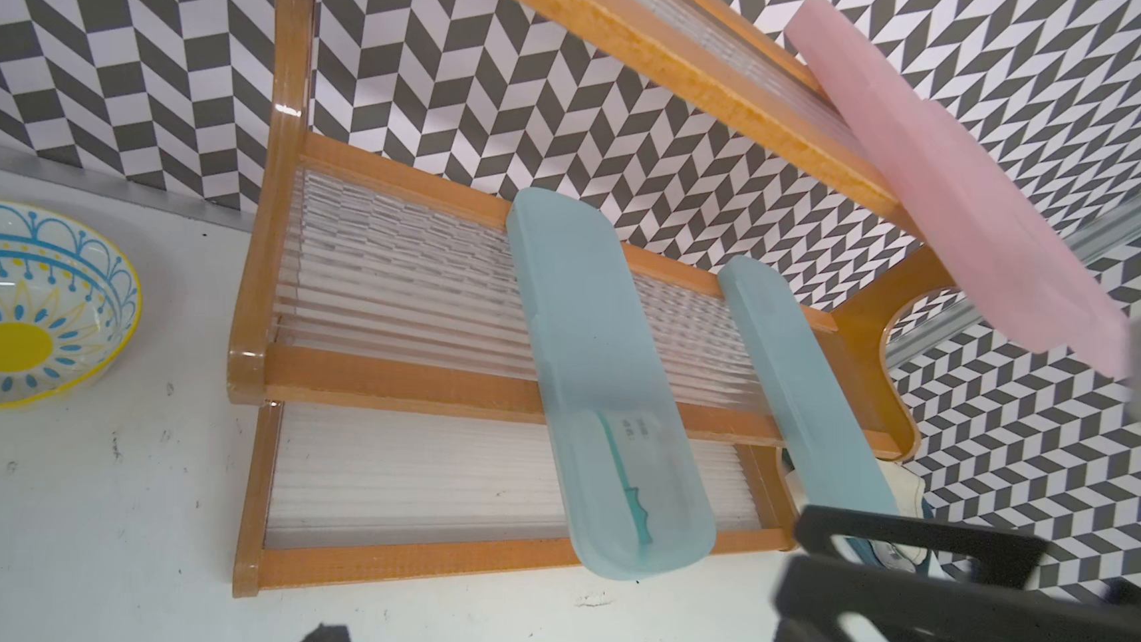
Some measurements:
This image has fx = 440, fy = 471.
(1) What distance separates the light blue case @ (637, 509) from the camera? Tell me briefly.
Solution: Looks like 7.8 inches.
(2) In the real world, how long is the light blue case @ (637, 509)? Tell me briefly.
Solution: Somewhere around 8.3 inches.
